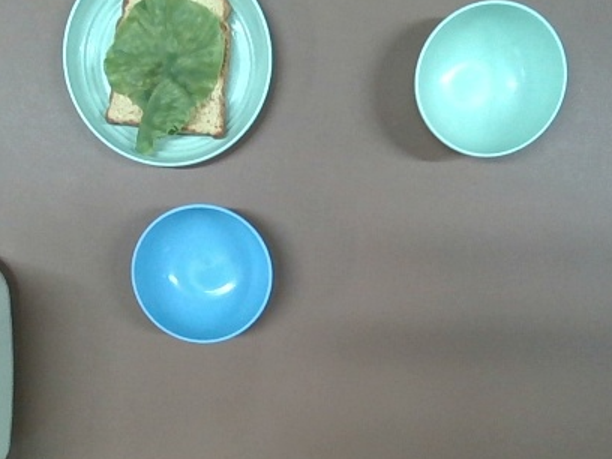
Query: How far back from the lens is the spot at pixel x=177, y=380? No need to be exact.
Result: 614 millimetres.
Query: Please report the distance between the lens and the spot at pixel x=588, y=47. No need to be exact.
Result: 596 millimetres.
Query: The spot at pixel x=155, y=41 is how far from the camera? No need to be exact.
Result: 548 millimetres.
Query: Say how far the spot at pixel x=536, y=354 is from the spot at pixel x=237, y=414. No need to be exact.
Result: 326 millimetres.
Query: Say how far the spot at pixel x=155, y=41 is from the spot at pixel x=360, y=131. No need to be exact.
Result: 215 millimetres.
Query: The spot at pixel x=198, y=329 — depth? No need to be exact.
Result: 572 millimetres.
